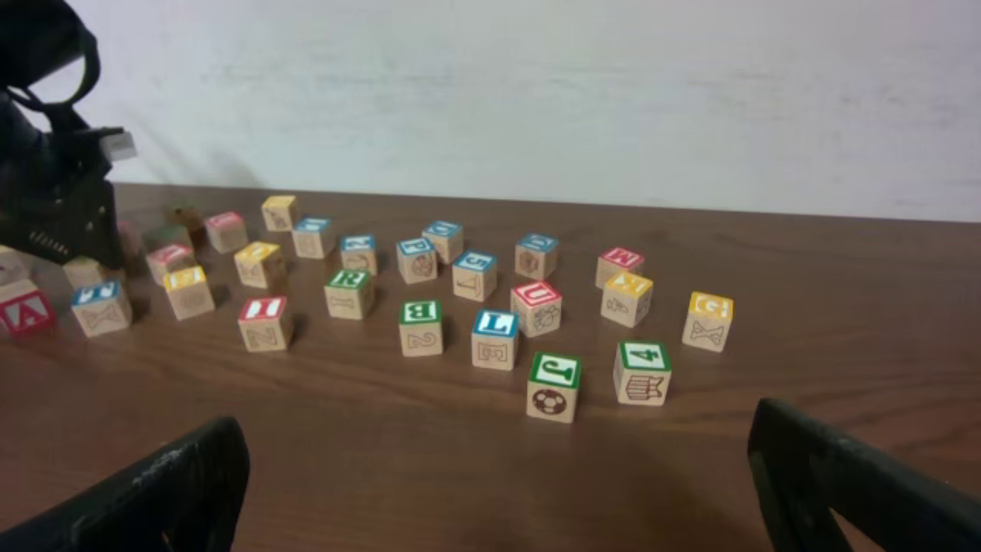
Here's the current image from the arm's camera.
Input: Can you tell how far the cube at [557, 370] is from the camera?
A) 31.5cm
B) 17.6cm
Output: A) 31.5cm
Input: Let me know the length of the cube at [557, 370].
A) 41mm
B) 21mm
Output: A) 41mm
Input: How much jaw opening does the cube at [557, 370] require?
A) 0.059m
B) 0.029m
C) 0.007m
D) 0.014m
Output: B) 0.029m
